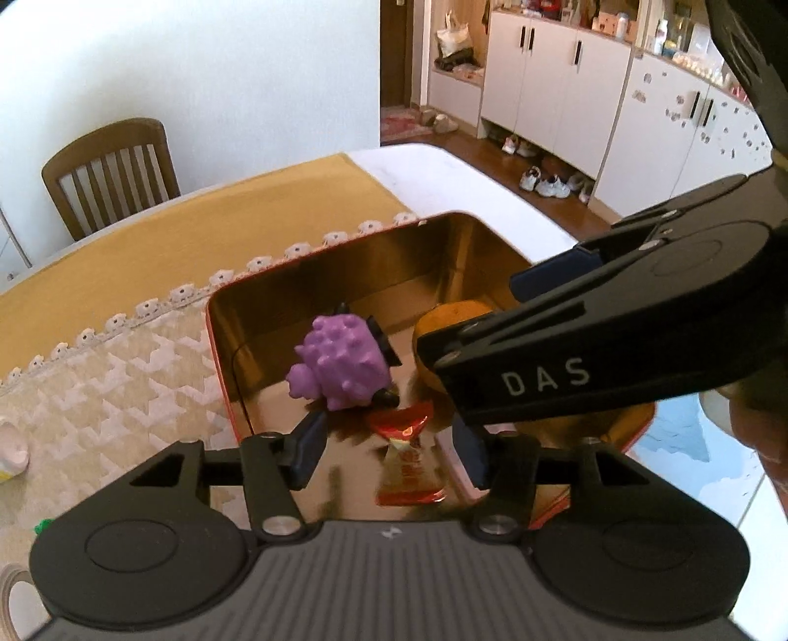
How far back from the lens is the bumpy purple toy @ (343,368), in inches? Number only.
6.9

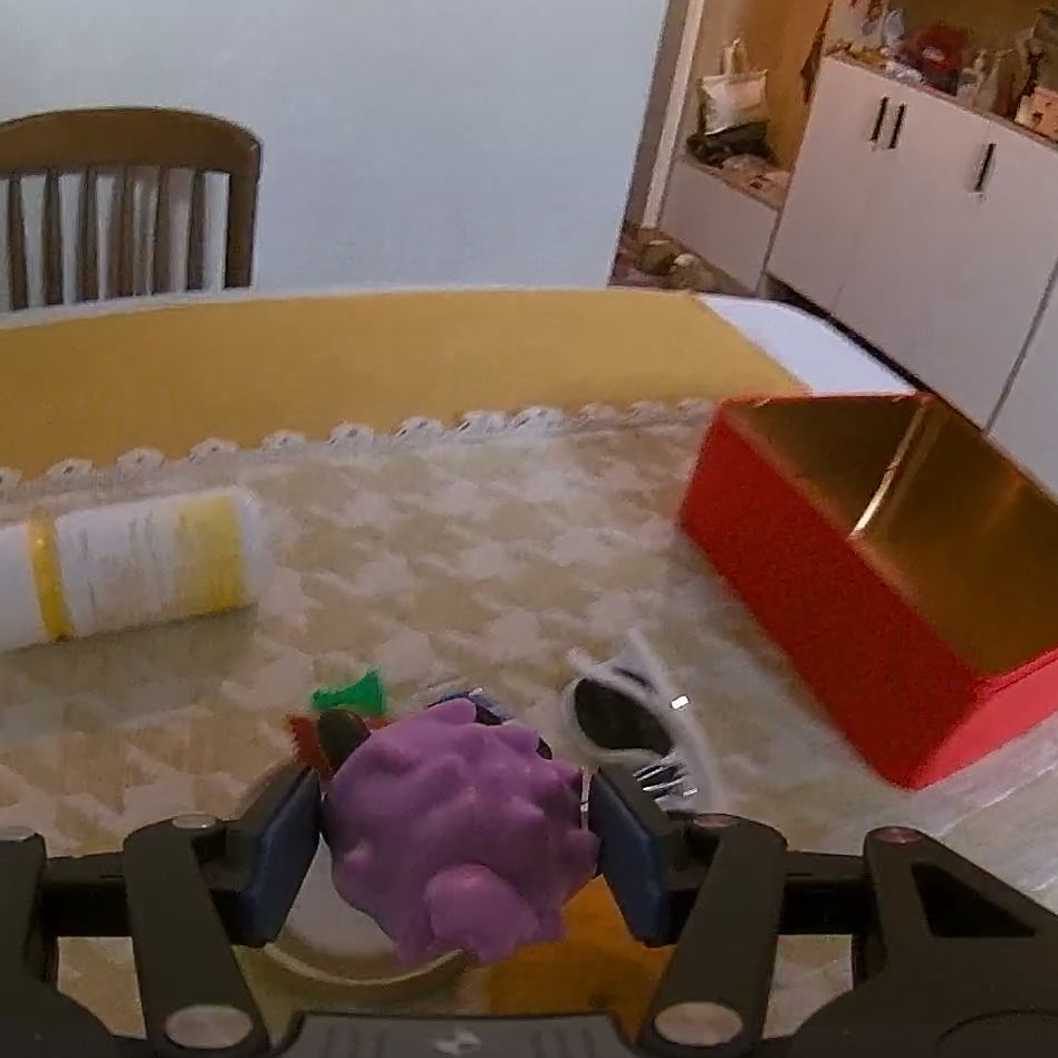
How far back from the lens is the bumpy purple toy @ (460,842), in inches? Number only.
5.2

